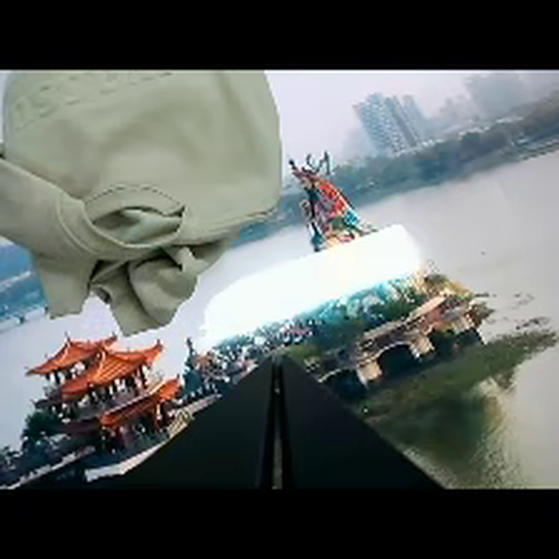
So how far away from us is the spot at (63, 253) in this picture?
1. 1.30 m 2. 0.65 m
2
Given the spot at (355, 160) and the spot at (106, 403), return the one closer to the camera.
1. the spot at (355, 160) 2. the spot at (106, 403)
2
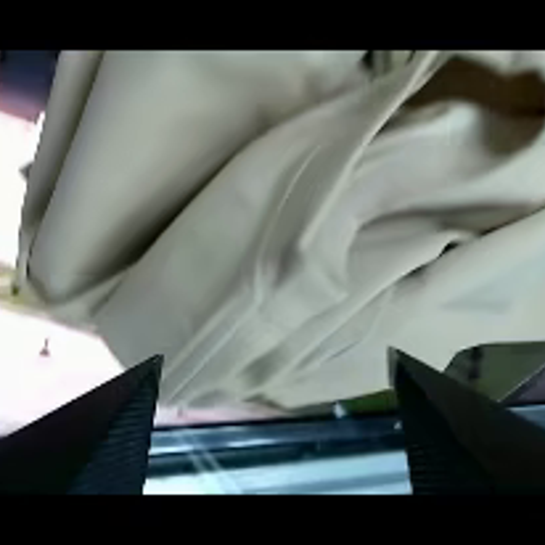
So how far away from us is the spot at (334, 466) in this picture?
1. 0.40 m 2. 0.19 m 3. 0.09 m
1
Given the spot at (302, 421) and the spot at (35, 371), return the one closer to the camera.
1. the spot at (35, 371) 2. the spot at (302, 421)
1
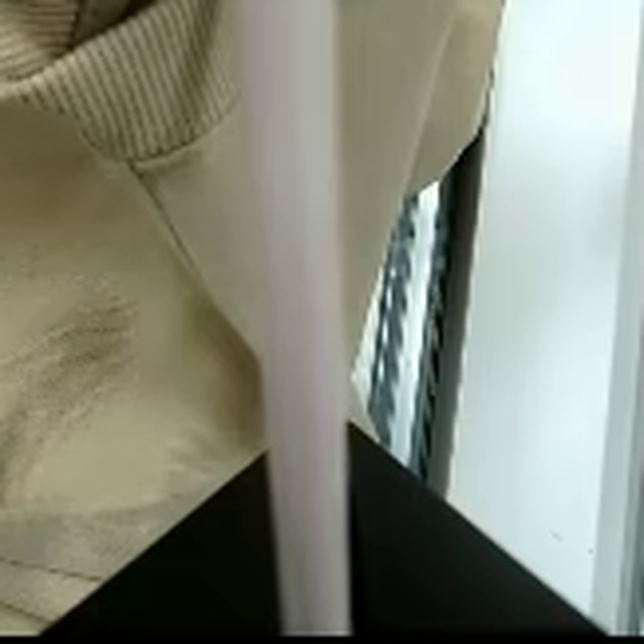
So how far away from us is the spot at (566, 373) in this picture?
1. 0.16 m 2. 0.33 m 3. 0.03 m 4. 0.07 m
2
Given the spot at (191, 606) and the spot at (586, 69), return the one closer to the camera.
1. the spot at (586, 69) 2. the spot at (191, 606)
2
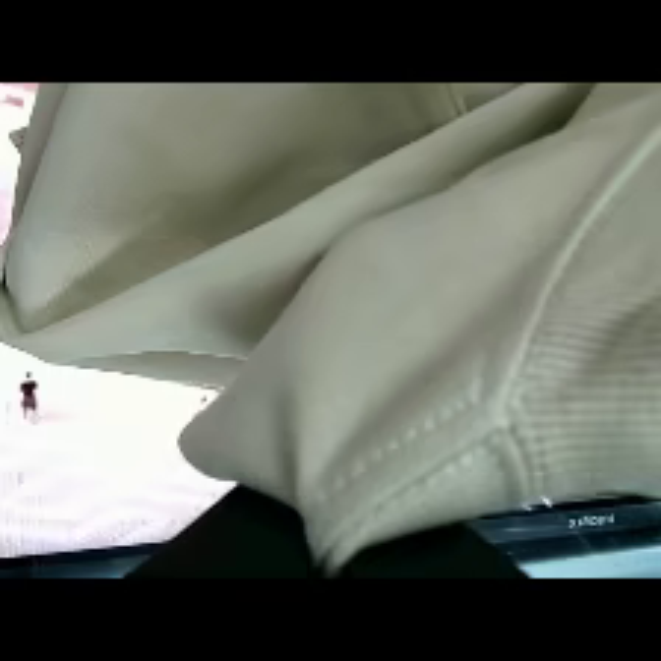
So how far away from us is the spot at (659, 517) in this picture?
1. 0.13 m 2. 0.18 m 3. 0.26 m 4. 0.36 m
4
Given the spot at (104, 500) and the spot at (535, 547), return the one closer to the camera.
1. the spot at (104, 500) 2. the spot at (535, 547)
1
